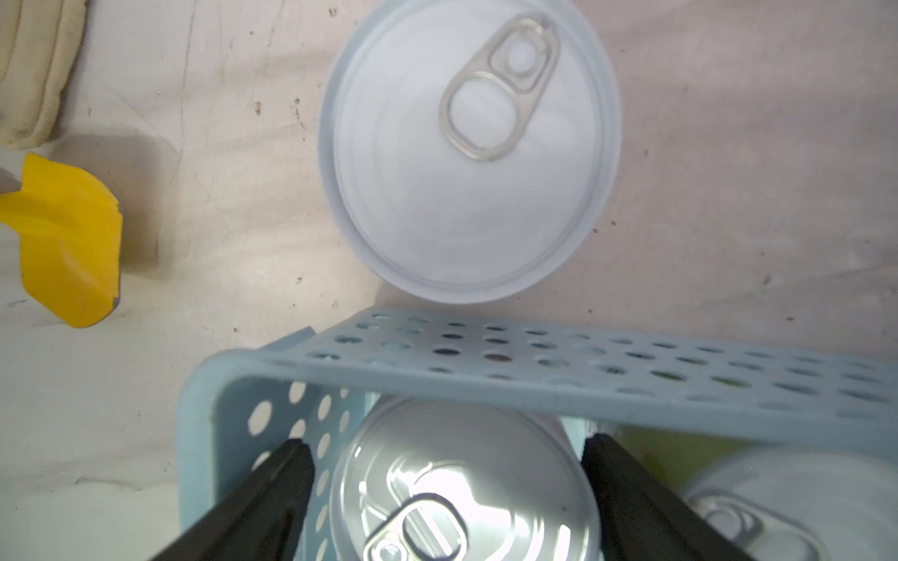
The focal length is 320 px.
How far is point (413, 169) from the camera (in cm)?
8.3
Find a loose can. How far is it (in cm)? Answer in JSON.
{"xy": [469, 146], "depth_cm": 8.0}
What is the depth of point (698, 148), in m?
0.12
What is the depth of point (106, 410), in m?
0.18
